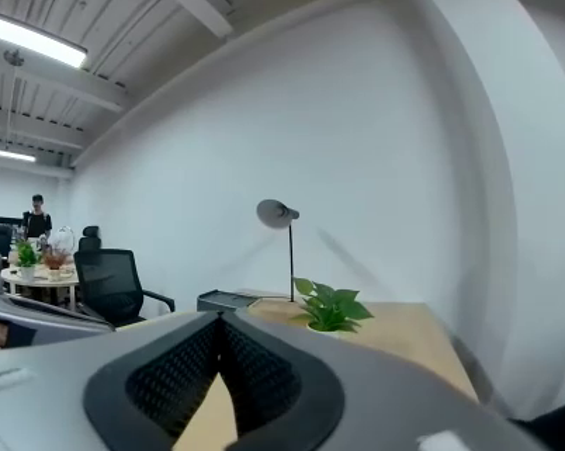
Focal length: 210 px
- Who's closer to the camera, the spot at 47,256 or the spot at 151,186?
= spot at 47,256
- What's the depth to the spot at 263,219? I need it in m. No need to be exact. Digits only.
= 0.9
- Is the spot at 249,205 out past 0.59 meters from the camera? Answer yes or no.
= Yes
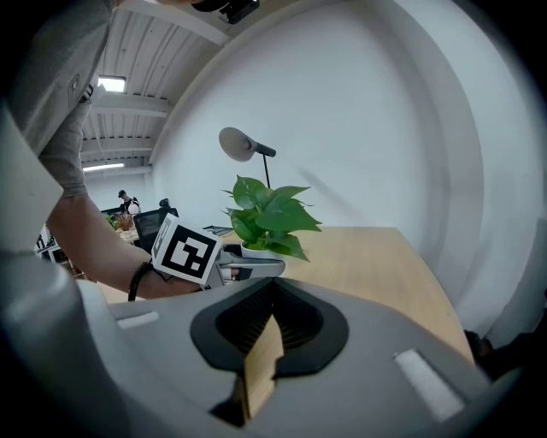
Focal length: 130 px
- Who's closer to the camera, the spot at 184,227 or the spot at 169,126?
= spot at 184,227
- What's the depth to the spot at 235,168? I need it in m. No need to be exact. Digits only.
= 1.0
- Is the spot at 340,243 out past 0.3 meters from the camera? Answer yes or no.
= Yes
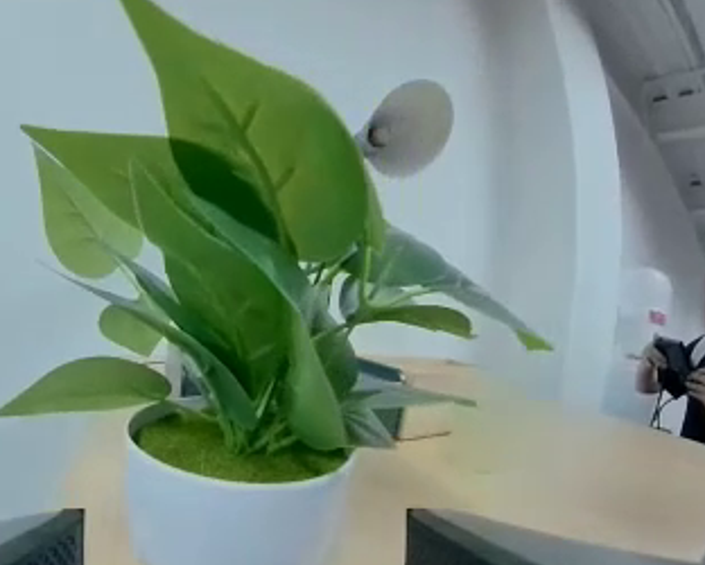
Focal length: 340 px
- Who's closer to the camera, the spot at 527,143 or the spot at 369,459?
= spot at 369,459
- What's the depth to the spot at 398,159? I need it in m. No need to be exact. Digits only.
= 0.6
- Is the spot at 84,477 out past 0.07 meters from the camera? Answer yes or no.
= Yes
